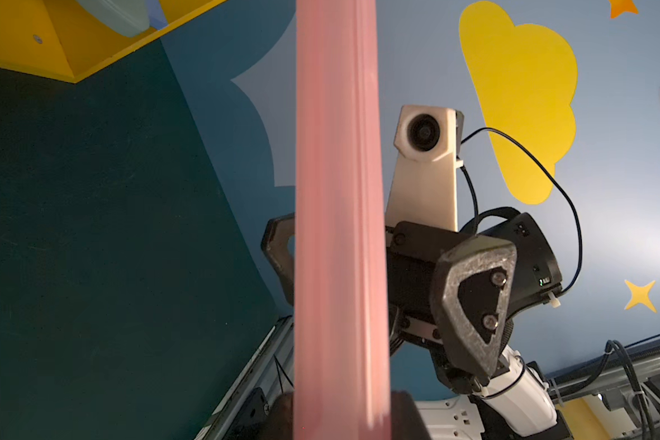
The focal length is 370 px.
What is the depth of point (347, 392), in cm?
7.4
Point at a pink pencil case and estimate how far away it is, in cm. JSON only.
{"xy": [337, 170], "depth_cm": 8.3}
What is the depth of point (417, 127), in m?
0.248
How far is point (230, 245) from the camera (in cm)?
67.6
